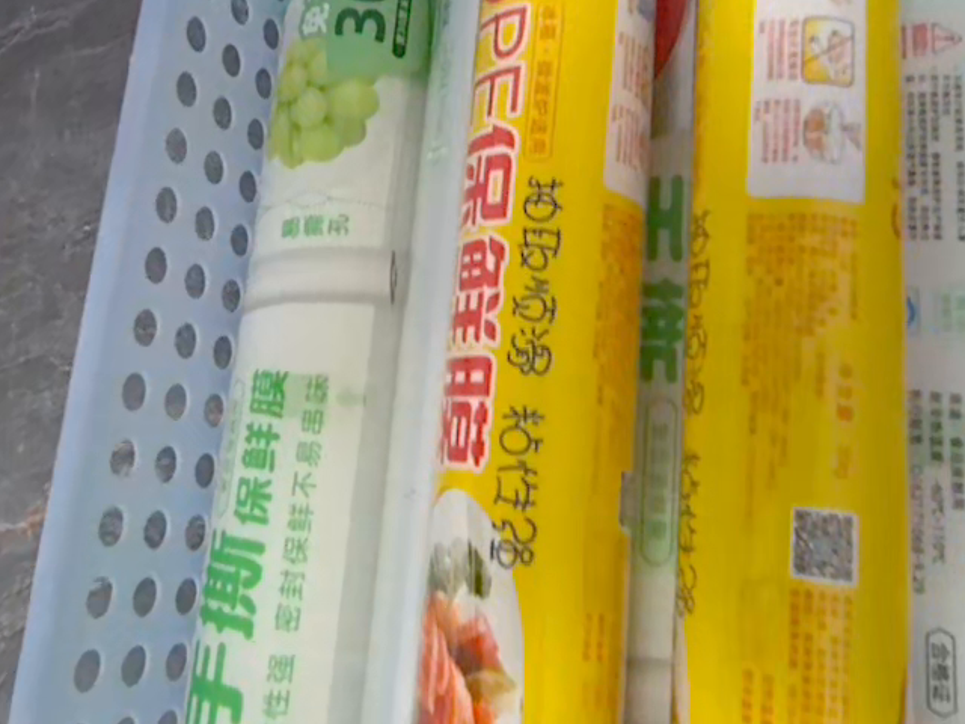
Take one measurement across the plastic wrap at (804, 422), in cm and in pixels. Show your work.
Physical size ≈ 3.5 cm
Opposite edges: (686, 422), (899, 422)
Size in pixels = 899 - 686 = 213 px
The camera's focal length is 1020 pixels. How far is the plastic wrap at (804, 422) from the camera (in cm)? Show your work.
Distance from the camera = focal length * physical size / size in pixels = 1020 * 3.5 / 213 = 16.8 cm
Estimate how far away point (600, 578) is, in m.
0.187
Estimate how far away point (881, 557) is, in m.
0.168
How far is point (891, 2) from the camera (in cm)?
19.5
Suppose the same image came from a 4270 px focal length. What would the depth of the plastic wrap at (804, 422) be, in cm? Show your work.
Distance from the camera = focal length * physical size / size in pixels = 4270 * 3.5 / 213 = 70.2 cm
